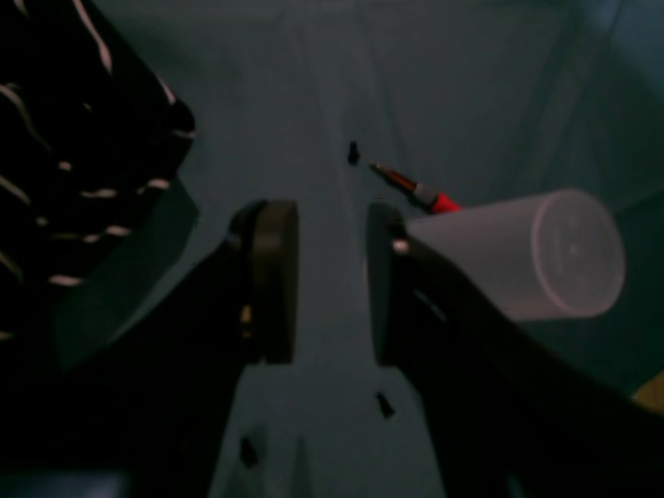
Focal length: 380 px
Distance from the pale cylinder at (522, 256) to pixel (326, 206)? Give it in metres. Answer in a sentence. The straight-line distance between pixel (326, 206) and the pale cylinder at (522, 256) is 0.138 m.
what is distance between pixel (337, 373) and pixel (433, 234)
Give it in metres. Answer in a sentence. The vector from pixel (337, 373) to pixel (433, 234) has a length of 0.114 m.
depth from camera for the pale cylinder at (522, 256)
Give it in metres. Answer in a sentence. In camera coordinates, the pale cylinder at (522, 256) has a depth of 0.189 m.
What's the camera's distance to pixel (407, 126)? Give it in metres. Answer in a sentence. Pixel (407, 126) appears at a camera distance of 0.326 m.
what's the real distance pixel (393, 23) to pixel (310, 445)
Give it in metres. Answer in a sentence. The distance separating pixel (393, 23) and pixel (310, 445) is roughly 0.351 m.
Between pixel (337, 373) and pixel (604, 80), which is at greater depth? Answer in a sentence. Ranking pixel (337, 373) and pixel (604, 80) by depth, the farther comes out as pixel (604, 80).
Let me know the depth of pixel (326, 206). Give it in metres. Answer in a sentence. Looking through the camera, pixel (326, 206) is about 0.279 m away.
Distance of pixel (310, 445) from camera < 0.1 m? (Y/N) N.
